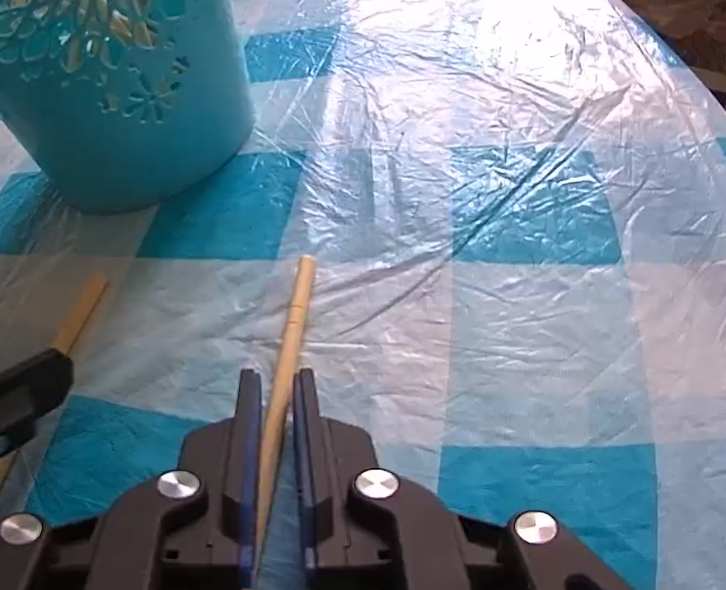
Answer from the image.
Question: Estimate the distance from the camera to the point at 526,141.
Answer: 18.2 centimeters

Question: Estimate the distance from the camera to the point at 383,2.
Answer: 26.6 centimeters

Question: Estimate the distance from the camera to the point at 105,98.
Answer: 14.3 centimeters

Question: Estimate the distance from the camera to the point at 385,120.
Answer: 20.0 centimeters

